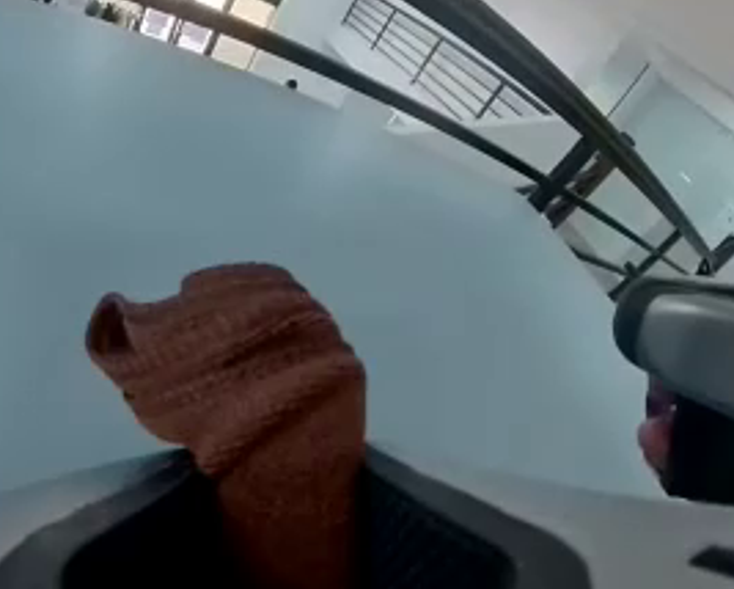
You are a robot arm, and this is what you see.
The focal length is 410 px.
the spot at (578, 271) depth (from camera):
783 mm
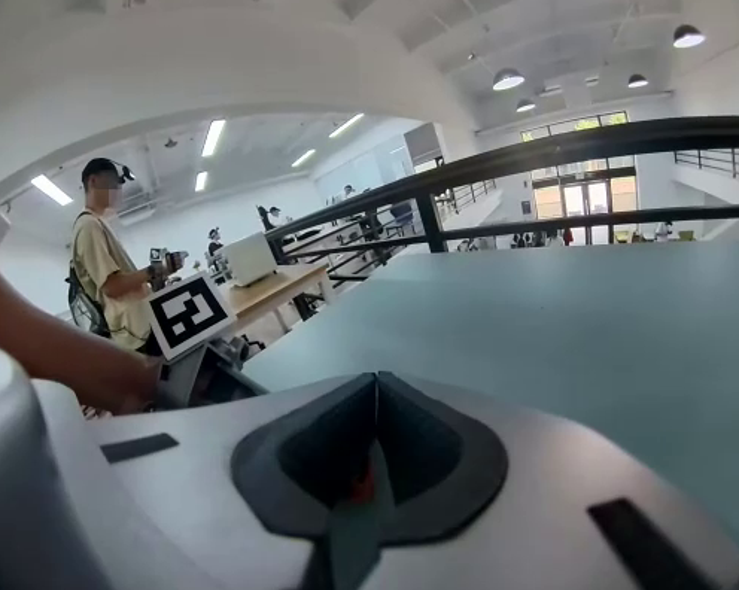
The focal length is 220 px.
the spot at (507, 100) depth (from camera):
3786 mm
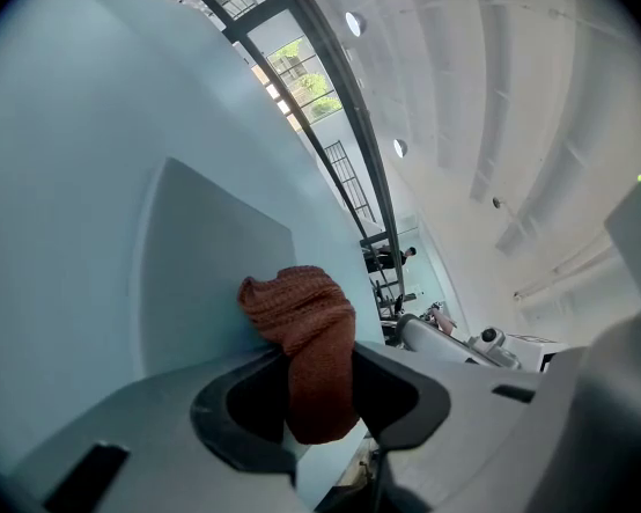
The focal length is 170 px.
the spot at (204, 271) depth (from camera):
88 mm
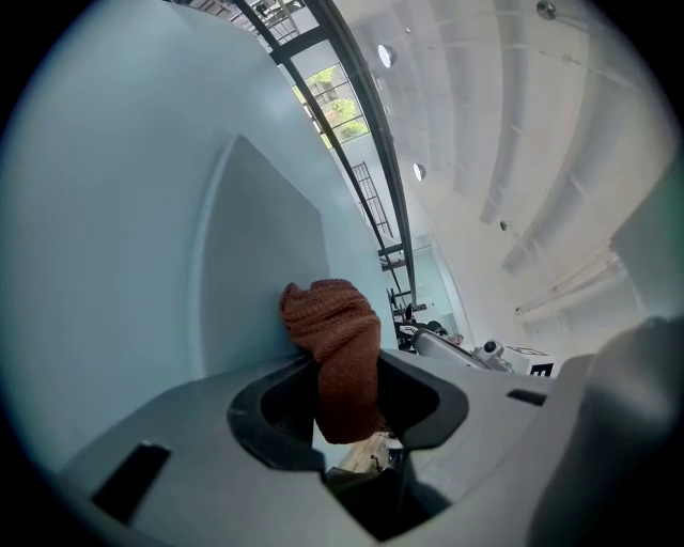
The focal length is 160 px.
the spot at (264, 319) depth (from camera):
91 mm
